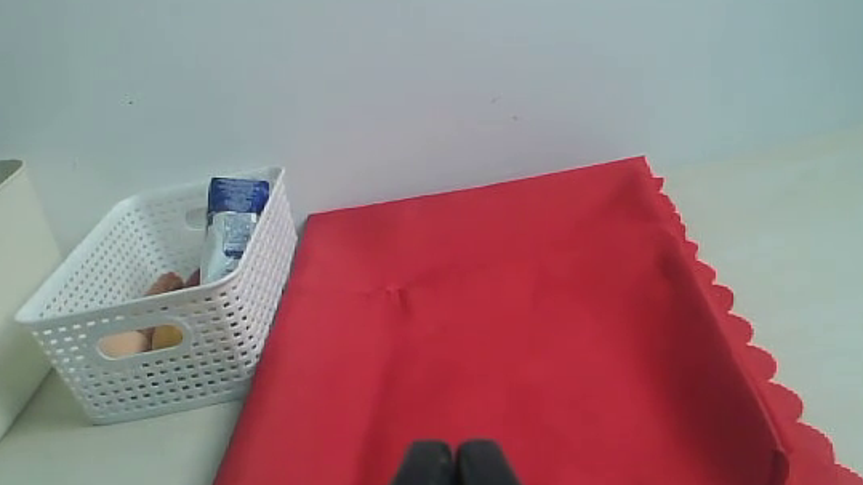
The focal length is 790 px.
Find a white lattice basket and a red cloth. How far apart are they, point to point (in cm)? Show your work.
White lattice basket: at (96, 287), depth: about 59.2 cm
Red cloth: at (545, 317), depth: about 51.9 cm
Gap in the image plane: about 32.6 cm
Depth gap = 59.2 - 51.9 = 7.3 cm
Distance = sqrt(gap in the image plane^2 + depth gap^2) = sqrt(32.6^2 + 7.3^2) = 33.4 cm
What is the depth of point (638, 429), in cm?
40.6
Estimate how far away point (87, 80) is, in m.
0.631
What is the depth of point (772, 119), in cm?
70.2
